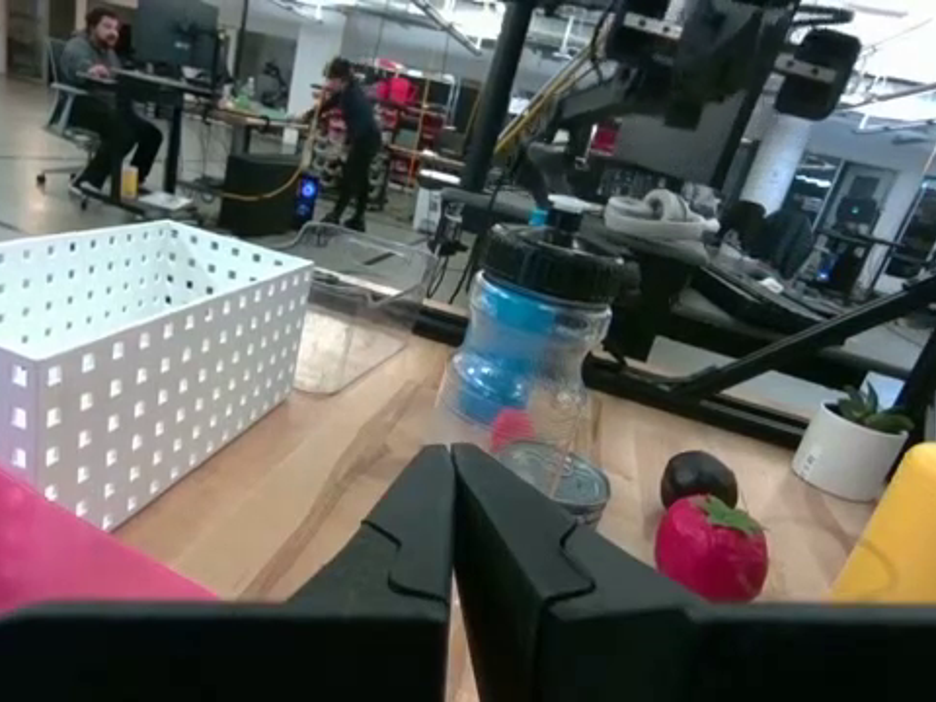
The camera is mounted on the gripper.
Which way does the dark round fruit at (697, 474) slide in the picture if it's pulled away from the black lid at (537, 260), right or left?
right

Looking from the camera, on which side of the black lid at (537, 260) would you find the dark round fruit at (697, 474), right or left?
right

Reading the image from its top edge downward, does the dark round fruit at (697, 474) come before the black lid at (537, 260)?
no

